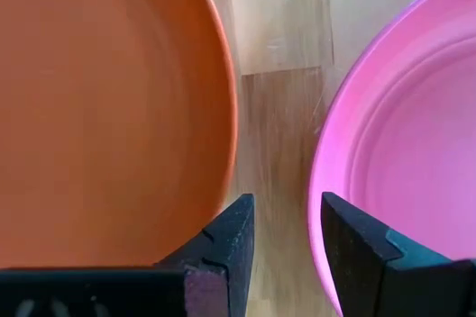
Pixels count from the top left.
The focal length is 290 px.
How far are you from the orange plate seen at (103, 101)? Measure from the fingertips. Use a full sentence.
The straight-line distance between the gripper tips and the orange plate seen at (103, 101) is 9.7 centimeters.

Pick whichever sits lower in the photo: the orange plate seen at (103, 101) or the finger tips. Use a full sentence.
In the photo, the finger tips appear lower than the orange plate seen at (103, 101).

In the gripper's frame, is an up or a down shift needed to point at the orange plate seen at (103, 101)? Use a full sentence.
In the gripper's own frame, the vertical direction toward the orange plate seen at (103, 101) is up.

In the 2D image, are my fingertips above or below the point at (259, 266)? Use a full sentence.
The fingertips appear above the point at (259, 266) in the 2D image.

